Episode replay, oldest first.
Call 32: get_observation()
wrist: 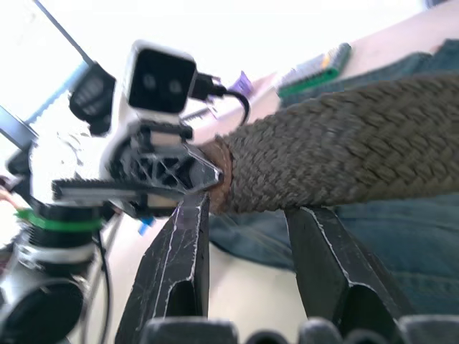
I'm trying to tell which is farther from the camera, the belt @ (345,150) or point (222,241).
Point (222,241)
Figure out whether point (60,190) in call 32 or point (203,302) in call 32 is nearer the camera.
Point (203,302) in call 32
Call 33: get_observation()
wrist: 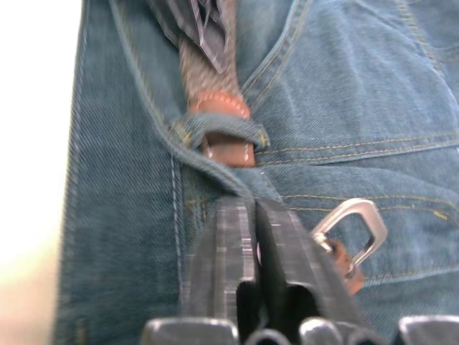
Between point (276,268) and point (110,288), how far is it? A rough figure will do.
About 68mm
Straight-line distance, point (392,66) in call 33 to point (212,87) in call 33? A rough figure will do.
About 149mm
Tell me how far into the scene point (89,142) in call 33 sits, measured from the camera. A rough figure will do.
About 117mm
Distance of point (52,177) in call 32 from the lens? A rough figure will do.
About 233mm
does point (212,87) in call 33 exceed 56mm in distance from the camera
Yes
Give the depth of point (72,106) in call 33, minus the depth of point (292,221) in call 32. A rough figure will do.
27mm
